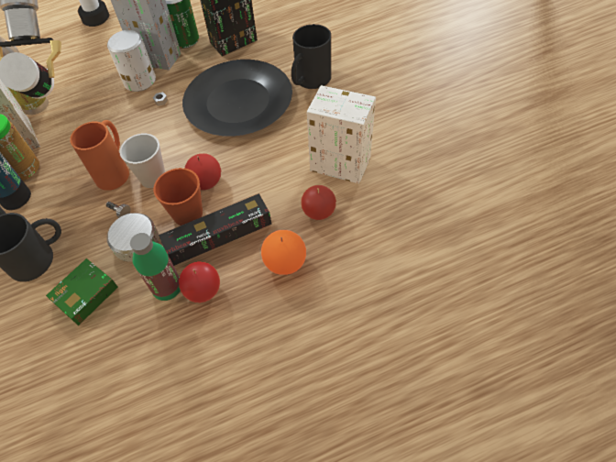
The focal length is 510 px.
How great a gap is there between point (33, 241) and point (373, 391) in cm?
59.3

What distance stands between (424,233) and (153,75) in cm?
68.3

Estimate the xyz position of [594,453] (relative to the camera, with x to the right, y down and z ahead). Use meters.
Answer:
(0.364, 0.284, 0.683)

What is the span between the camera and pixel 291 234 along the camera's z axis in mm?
812

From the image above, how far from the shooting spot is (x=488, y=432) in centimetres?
70.0

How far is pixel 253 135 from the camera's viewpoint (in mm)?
1020

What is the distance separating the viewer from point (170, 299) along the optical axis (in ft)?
2.704

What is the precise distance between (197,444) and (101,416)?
0.152 meters

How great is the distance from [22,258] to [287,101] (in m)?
0.579

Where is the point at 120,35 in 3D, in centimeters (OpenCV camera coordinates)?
(-39.4, -41.2, 104.6)

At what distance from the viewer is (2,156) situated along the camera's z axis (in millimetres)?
877

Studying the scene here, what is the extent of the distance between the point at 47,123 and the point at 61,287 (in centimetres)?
44.7

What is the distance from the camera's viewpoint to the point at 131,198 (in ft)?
3.099

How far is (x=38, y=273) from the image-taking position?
2.796 feet

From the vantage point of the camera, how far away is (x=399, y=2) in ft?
4.058

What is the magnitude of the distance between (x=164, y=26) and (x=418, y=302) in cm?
78.3

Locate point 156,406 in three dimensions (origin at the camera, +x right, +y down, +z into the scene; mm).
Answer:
(-221, 256, 730)

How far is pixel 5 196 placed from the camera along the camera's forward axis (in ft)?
2.982
